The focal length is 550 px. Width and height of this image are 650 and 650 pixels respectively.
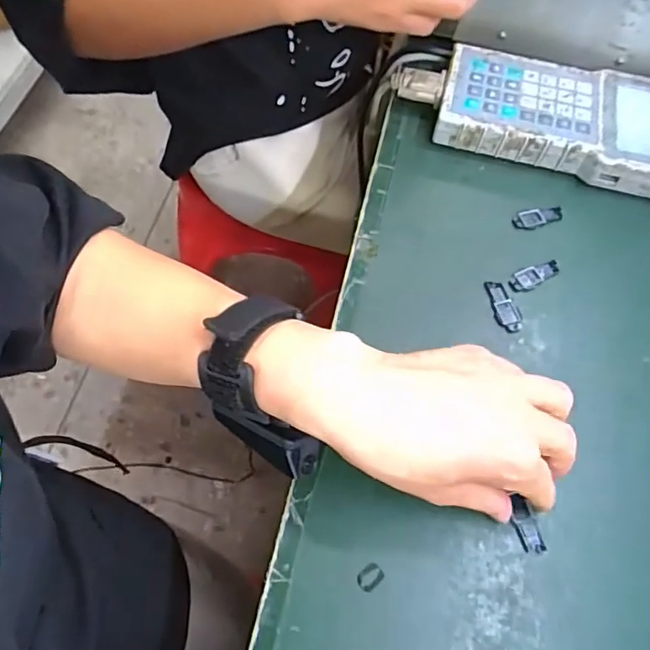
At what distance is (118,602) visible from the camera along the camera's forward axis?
0.383 meters

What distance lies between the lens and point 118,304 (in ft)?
0.989

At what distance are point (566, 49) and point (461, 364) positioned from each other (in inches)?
13.47

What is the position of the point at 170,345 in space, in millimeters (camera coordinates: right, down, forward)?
(-82, 11, 292)

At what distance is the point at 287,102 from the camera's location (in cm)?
59.2

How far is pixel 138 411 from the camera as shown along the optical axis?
1062mm

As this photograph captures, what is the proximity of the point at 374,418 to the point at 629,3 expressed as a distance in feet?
1.293

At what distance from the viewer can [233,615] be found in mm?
448

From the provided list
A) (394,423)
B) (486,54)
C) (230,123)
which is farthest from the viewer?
(230,123)

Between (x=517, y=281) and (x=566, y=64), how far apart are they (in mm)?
213

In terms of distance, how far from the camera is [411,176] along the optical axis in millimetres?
438

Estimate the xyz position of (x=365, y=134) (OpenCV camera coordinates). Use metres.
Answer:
(0.037, -0.173, 0.503)

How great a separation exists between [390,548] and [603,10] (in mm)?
431

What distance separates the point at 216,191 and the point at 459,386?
1.747 ft

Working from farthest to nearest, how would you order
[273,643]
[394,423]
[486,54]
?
[486,54] > [273,643] > [394,423]

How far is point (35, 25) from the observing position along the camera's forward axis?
1.497 ft

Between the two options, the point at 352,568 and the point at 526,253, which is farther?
the point at 526,253

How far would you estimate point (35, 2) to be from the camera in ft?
1.424

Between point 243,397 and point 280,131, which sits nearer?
point 243,397

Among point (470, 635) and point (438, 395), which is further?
point (470, 635)

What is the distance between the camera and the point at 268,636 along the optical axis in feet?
0.939

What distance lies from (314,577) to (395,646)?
0.177ft

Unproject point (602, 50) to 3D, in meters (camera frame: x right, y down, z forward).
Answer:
(0.230, -0.227, 0.457)
